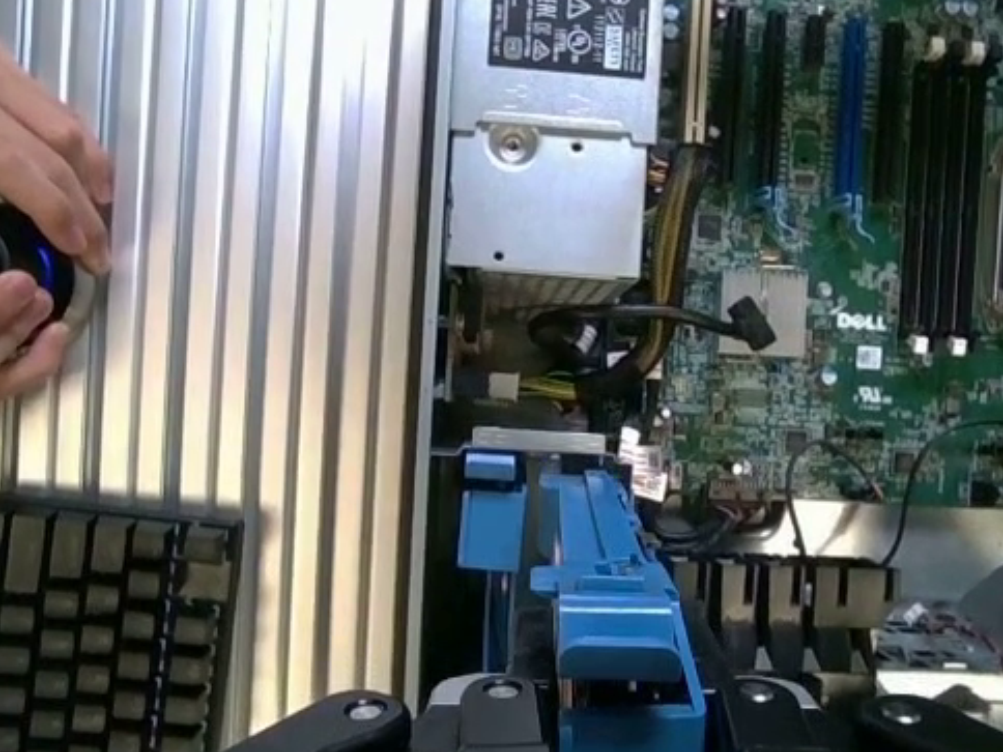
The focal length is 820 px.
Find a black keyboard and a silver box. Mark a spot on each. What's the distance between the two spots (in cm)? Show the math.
Black keyboard: pixel (94, 620), depth ≈ 39.4 cm
Silver box: pixel (550, 143), depth ≈ 26.4 cm
Difference across the image ≈ 29.0 cm
Depth difference = 39.4 − 26.4 = 13.0 cm
Distance = √(difference across the image² + depth difference²) = √(29.0² + 13.0²) = 31.8 cm
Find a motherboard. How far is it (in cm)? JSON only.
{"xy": [958, 131], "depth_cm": 42.2}
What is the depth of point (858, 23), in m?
0.417
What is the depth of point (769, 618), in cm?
34.8
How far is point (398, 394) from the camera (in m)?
0.433
